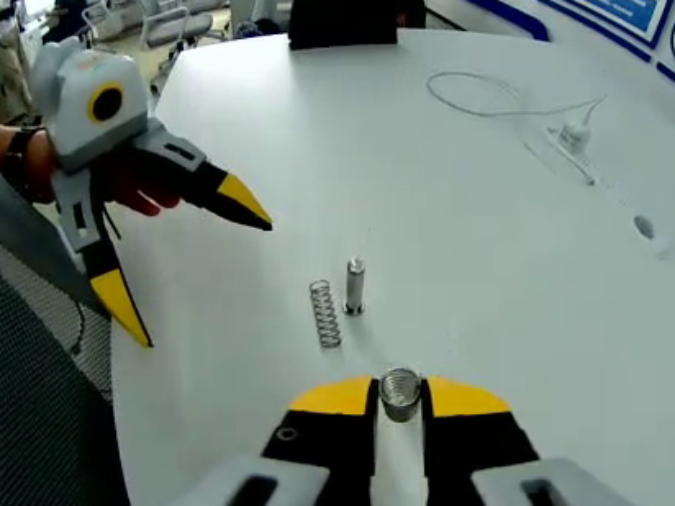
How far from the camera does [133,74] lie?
0.192 meters

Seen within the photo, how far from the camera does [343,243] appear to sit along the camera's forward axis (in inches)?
12.05

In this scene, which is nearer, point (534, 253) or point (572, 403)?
point (572, 403)

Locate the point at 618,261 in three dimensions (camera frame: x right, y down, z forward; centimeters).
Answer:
(30.2, 1.8, 28.6)

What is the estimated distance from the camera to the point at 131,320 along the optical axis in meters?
0.174

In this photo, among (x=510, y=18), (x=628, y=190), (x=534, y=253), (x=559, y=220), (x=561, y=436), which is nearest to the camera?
(x=561, y=436)

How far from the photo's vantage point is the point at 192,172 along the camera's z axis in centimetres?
22.8

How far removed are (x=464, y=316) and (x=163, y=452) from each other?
256 millimetres

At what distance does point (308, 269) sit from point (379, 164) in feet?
0.510

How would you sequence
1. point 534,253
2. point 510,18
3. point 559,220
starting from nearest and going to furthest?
point 534,253 → point 559,220 → point 510,18

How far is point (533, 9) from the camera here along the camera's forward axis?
6.245 feet

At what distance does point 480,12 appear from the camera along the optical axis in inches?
98.96

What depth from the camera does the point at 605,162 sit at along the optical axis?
397 millimetres

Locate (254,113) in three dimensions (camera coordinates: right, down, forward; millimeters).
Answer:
(-120, -186, 439)

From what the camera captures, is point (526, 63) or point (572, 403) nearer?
point (572, 403)

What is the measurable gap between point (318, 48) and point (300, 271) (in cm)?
51.4

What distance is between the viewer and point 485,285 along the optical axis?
0.909 ft

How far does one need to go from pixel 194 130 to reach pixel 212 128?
2.7cm

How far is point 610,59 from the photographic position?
4.754 ft

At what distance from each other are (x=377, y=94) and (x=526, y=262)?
33.5 cm

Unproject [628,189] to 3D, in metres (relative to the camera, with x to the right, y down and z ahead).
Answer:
(0.414, -0.083, 0.361)

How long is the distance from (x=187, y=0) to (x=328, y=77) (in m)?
2.358

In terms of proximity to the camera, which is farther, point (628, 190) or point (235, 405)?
point (628, 190)
